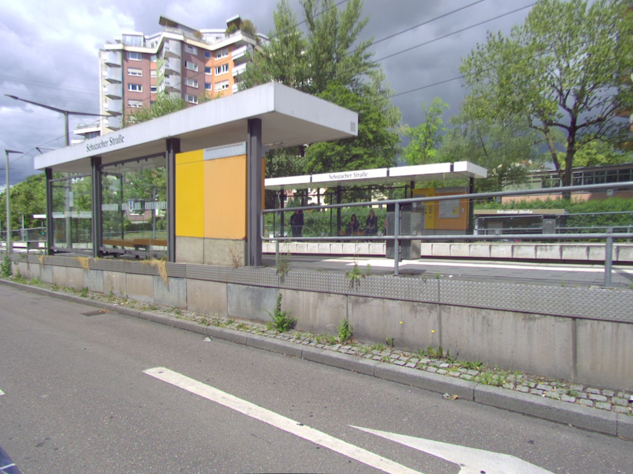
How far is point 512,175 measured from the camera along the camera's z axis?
34839 mm

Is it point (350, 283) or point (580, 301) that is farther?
point (350, 283)

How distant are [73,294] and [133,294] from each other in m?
2.60

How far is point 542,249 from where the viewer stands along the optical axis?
1163 cm

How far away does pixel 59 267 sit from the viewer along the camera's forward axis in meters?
11.2

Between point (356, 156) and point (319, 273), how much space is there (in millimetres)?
35296

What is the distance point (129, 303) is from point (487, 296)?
277 inches

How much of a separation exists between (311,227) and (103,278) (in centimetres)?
2252

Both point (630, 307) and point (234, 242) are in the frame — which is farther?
point (234, 242)

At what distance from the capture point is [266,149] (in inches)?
260

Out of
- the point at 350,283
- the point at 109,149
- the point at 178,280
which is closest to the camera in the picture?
the point at 350,283

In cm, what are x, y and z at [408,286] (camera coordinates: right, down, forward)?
(104, 55, 456)

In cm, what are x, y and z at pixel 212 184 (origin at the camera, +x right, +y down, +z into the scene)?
(-182, -89, 676)

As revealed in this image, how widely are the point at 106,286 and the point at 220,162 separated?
5.03 meters

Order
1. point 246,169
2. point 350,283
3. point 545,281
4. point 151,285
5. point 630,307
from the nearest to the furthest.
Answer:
1. point 630,307
2. point 545,281
3. point 350,283
4. point 246,169
5. point 151,285

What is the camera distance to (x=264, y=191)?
21.4 feet

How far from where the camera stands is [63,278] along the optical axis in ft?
36.2

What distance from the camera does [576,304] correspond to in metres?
3.64

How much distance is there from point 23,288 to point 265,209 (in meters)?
10.1

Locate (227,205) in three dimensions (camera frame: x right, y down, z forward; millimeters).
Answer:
(-1490, -515, 6515)

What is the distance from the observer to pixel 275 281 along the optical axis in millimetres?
5837

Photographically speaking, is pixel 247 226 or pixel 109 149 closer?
pixel 247 226

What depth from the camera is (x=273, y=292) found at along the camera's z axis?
5.84m
